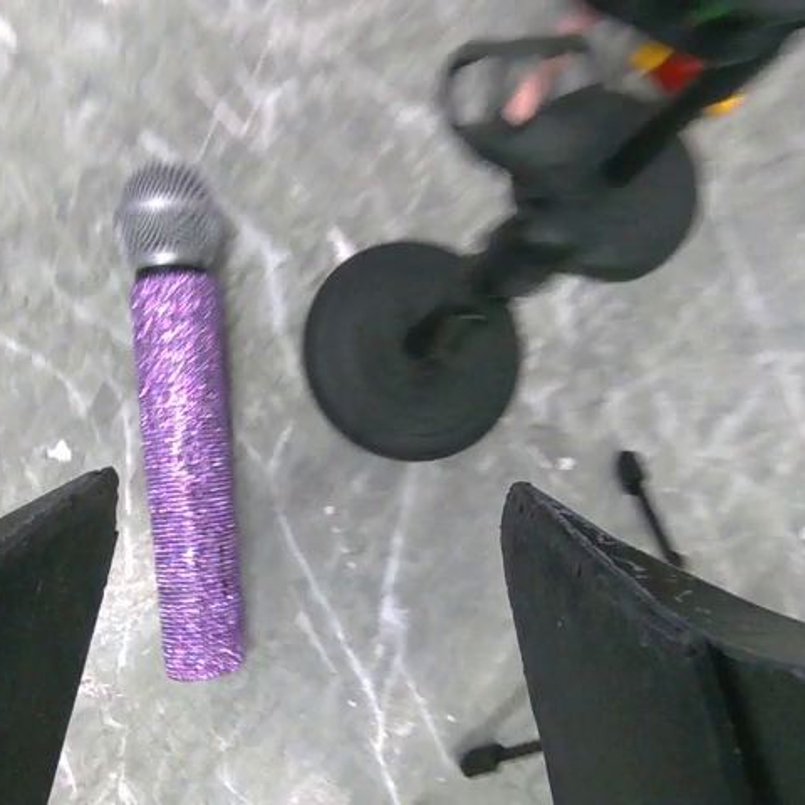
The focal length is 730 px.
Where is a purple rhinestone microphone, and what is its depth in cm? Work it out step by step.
Pixel: (170, 222)
Edges: (164, 165), (221, 675)
Size in the image = sqrt((221 - 164)**2 + (675 - 165)**2) = 513 px
Physical size ~ 23.4 cm
Depth = focal length * physical size / size in the image = 730 * 23.4 / 513 = 33.3 cm
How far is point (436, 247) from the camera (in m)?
0.380
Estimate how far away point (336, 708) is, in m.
0.356
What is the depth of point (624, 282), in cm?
40.1
